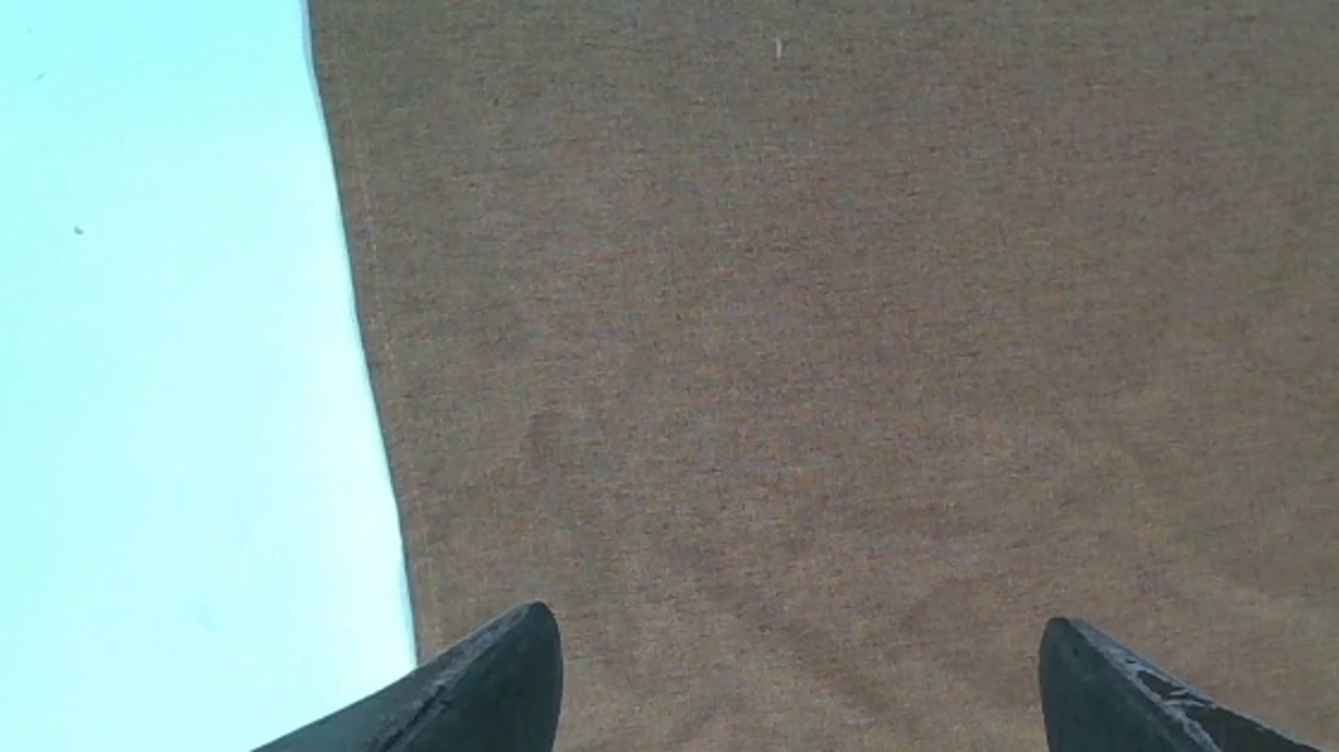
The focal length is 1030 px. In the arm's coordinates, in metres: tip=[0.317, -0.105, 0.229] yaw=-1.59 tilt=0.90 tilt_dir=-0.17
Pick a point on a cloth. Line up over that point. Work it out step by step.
Cloth: at (971, 288)
Going straight down, the gripper lands at: (690, 572)
Offset right in the picture ≈ 0.105 m
Offset up in the picture ≈ 0.103 m
Picture right, in the arm's axes = (cos(yaw), sin(yaw)) = (cos(-1.59), sin(-1.59)) = (-0.019, -1.000)
Picture up, in the arm's axes = (-sin(yaw), cos(yaw)) = (1.000, -0.019)
Move = offset right × picture right + offset up × picture up = 0.105 × (-0.019, -1.000) + 0.103 × (1.000, -0.019) = (0.101, -0.107) m
Target = tip + move = (0.317, -0.105) + (0.101, -0.107) = (0.418, -0.212) m
Distance to move = √(0.101² + (-0.107)²) = 0.147 m
Lined up before the move (within 0.02 m)? 0.147 ≥ 0.02, so no
